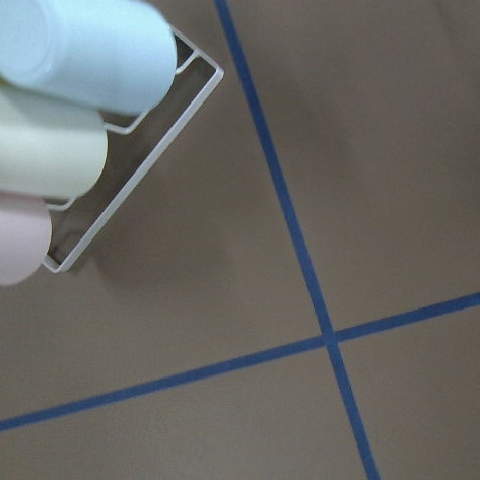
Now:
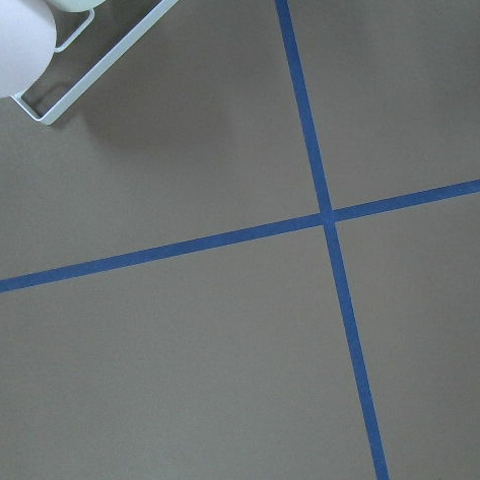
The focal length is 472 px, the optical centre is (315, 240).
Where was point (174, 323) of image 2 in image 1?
[192, 448]
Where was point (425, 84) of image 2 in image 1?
[417, 200]
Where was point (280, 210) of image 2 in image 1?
[283, 336]
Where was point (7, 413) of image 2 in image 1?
out of view
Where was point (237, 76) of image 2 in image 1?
[232, 209]
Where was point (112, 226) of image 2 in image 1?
[129, 360]
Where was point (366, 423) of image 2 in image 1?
out of view
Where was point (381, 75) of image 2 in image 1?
[371, 195]
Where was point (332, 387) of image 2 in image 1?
out of view
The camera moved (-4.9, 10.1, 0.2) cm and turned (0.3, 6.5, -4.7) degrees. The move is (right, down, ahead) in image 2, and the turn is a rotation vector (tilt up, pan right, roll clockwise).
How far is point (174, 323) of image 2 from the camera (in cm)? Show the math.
Match in image 1: (192, 448)
Lens distortion: small
Without the rotation = (192, 448) rotated by (-0.3, -6.5, 4.7) degrees = (115, 446)
Shift in y = 446 - 323 = 123 px
Pixels from centre = 446 - 240 = 206 px
Depth = (focal length × move down - pixels from centre × move ahead) / shift = (472 × 10.1 - 206 × 0.2) / 123 = (4767.2 - 41.2) / 123 = 4726 / 123 = 38.4 cm
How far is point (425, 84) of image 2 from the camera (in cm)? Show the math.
Match in image 1: (417, 200)
Lens distortion: small
Without the rotation = (417, 200) rotated by (-0.3, -6.5, 4.7) degrees = (365, 209)
Shift in y = 209 - 84 = 125 px
Pixels from centre = 209 - 240 = -31 px
Depth = (focal length × move down - pixels from centre × move ahead) / shift = (472 × 10.1 - (-31) × 0.2) / 125 = (4767.2 - (-6.2)) / 125 = 4773.4 / 125 = 38.2 cm
